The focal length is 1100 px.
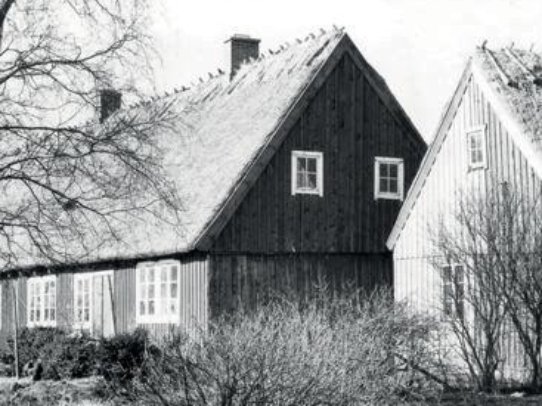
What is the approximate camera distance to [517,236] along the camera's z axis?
18.7 meters

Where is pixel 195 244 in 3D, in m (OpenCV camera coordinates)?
(-1.57, 0.86, 23.07)

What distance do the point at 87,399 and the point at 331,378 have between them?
26.1ft

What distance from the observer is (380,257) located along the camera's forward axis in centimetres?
2601

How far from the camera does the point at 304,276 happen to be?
24.9m

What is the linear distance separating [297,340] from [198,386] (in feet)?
4.77

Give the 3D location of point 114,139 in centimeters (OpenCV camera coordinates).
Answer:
(-238, -97, 1680)

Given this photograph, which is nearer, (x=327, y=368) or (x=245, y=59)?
(x=327, y=368)

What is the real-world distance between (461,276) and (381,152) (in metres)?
6.06

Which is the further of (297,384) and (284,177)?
(284,177)

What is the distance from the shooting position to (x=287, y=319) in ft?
43.8

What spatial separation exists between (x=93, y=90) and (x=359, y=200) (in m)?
10.5

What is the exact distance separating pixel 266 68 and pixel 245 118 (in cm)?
249

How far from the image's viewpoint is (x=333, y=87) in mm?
25910

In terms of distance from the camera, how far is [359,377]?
503 inches

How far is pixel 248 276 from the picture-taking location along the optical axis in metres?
24.1

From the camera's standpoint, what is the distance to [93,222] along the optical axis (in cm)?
2899

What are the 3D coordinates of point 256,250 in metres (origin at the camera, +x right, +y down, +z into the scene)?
(-0.32, 1.04, 24.21)

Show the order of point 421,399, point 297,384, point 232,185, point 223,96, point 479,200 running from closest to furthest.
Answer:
1. point 297,384
2. point 421,399
3. point 479,200
4. point 232,185
5. point 223,96

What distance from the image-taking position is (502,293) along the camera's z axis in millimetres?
18421

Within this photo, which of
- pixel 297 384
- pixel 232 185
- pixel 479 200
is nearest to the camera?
pixel 297 384

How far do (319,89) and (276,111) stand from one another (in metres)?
1.17
